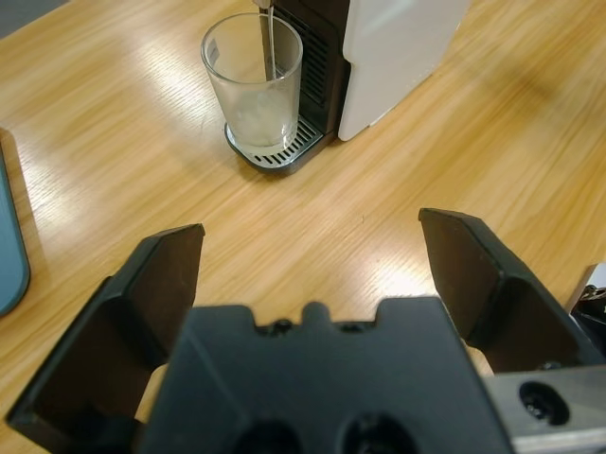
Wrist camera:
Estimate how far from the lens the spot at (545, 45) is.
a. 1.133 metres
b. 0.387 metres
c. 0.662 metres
b
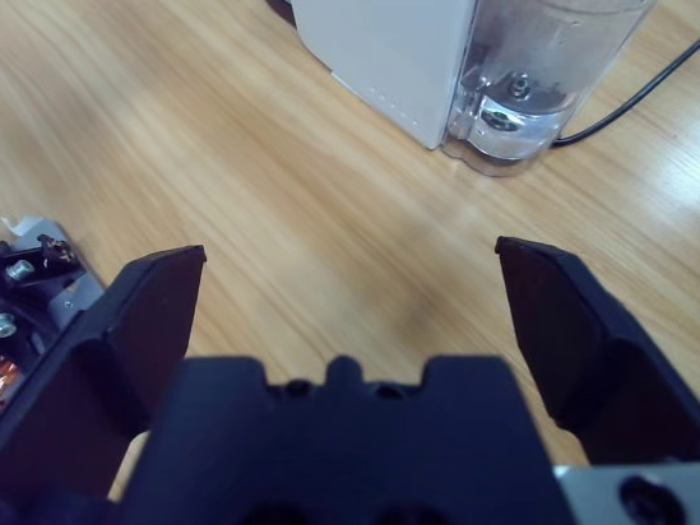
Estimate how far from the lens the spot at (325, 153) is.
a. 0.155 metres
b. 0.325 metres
b
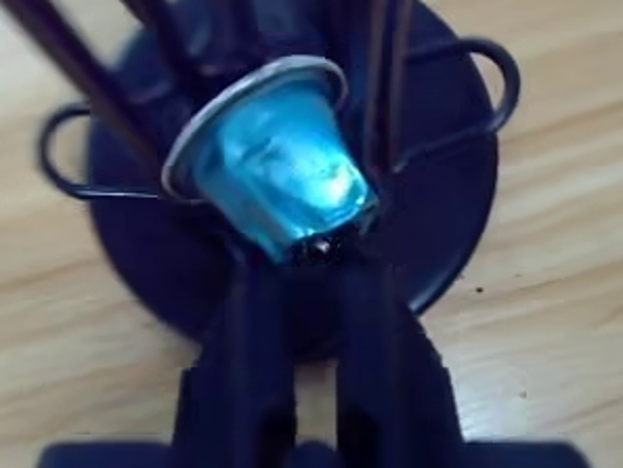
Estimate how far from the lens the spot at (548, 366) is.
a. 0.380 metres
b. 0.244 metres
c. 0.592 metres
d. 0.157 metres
d
